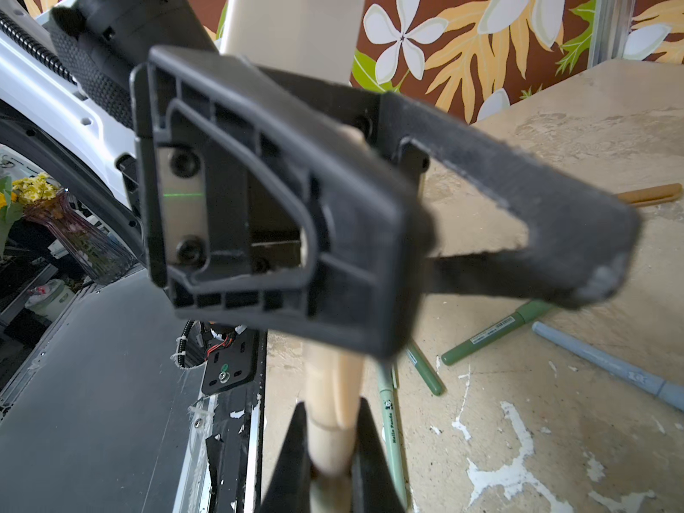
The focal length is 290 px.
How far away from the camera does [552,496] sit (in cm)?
19.8

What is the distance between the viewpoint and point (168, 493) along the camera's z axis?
0.280 meters

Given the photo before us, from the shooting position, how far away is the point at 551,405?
231 mm

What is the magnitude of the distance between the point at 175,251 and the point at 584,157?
508 millimetres

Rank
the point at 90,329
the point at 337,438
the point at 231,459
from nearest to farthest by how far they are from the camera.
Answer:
1. the point at 337,438
2. the point at 231,459
3. the point at 90,329

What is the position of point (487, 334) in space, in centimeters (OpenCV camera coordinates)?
(13.2, 6.8, 27.6)

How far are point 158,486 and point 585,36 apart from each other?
0.947 m

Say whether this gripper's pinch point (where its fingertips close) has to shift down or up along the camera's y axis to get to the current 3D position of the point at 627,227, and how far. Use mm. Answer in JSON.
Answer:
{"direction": "up", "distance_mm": 54}

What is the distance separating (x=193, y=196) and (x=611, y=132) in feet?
1.822

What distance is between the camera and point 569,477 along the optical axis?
0.661 ft

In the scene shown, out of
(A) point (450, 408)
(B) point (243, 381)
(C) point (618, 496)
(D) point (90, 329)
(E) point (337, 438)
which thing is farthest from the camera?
(D) point (90, 329)

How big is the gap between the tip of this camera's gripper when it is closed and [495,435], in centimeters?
19.9

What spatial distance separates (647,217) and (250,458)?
457 millimetres

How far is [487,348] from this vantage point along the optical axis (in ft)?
0.906

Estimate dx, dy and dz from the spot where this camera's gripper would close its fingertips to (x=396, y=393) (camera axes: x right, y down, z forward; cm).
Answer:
(5.8, 7.0, 18.1)

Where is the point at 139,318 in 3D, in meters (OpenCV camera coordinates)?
(-0.389, 0.112, 0.528)

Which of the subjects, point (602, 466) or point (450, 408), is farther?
point (450, 408)

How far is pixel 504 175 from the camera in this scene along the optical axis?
63mm

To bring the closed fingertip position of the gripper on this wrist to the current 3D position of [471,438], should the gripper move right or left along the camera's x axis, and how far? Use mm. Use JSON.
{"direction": "right", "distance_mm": 107}

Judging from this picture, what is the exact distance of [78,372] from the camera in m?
0.476

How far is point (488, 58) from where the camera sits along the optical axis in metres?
0.571

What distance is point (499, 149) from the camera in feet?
0.209

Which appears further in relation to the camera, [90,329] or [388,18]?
[90,329]

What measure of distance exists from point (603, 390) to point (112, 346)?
2.197ft

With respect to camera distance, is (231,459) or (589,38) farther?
(589,38)

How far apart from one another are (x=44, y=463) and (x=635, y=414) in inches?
25.16

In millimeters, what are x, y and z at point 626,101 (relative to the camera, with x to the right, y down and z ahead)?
(420, -215, 458)
